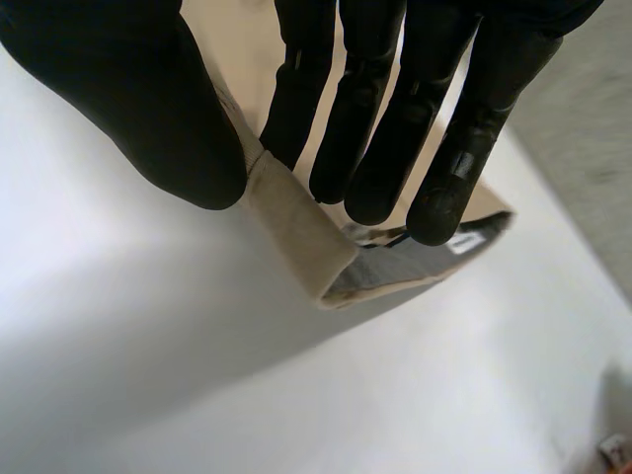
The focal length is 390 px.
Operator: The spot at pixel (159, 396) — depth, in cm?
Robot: 17.4 cm
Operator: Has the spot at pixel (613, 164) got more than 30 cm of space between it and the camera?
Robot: Yes
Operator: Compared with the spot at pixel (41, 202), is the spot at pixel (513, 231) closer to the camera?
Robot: No
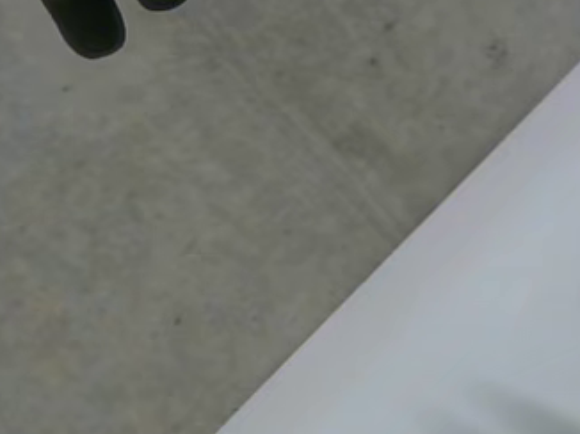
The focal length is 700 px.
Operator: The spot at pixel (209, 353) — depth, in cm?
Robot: 66.4 cm
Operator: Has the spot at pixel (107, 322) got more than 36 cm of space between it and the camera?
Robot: Yes
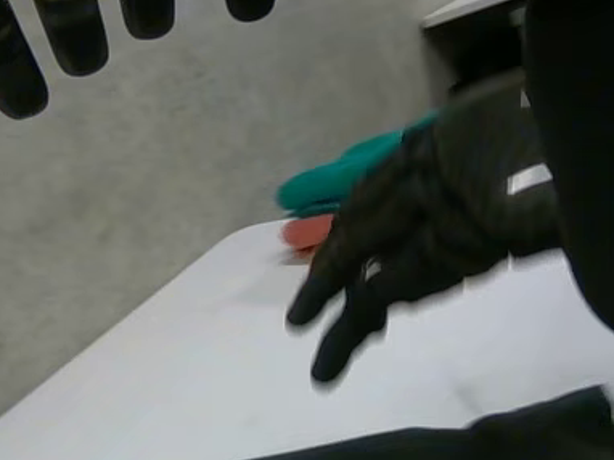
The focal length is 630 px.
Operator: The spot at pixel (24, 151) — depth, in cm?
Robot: 72.8 cm
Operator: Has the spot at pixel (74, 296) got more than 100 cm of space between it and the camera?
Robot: No
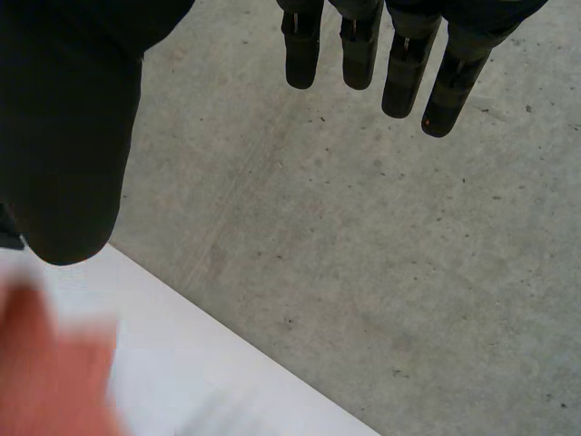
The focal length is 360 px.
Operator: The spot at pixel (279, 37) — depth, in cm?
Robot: 67.7 cm
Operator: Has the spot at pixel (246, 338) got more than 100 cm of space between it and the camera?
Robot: No
